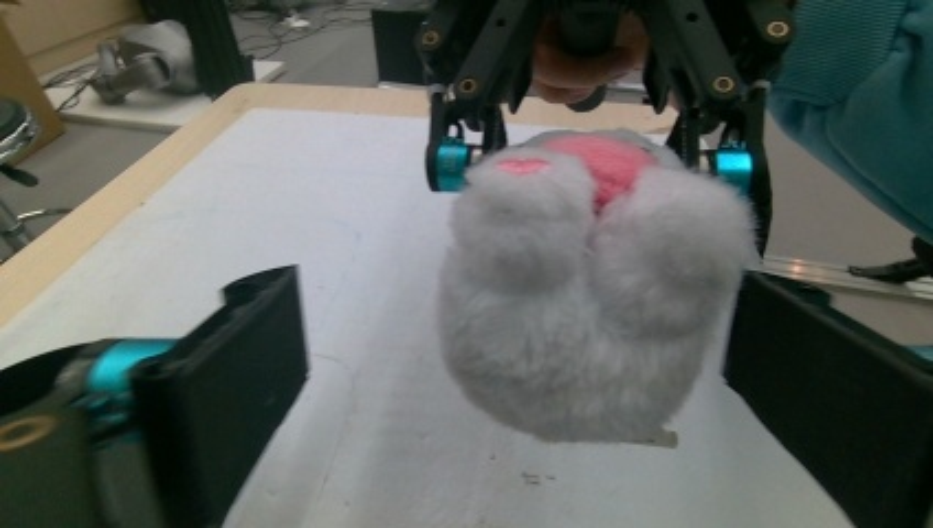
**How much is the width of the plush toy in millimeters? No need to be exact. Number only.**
45

